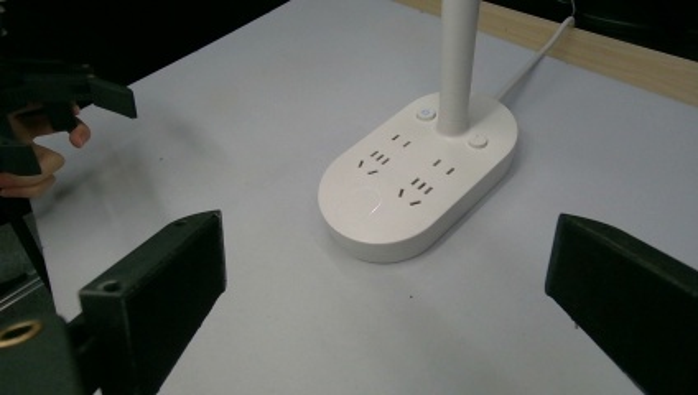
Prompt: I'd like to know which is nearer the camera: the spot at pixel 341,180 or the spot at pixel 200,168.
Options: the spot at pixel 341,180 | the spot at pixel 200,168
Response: the spot at pixel 341,180

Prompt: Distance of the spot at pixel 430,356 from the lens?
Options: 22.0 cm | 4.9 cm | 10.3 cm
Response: 22.0 cm

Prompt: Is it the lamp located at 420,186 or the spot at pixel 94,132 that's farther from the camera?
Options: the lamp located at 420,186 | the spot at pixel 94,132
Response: the spot at pixel 94,132

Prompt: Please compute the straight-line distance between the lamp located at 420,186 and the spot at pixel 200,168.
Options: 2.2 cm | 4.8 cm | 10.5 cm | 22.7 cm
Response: 22.7 cm

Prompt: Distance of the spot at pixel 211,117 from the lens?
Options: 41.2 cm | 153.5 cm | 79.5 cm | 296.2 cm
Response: 41.2 cm

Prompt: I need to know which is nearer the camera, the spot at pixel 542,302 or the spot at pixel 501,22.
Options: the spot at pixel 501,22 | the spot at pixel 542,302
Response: the spot at pixel 542,302

